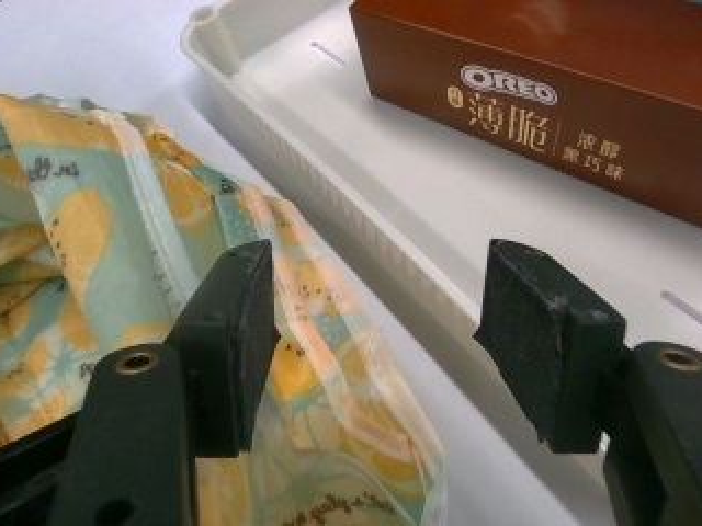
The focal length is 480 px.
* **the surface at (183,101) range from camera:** 28.6 centimetres
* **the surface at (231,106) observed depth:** 24.6 centimetres
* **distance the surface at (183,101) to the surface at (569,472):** 27.3 centimetres
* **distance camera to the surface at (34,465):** 6.5 centimetres
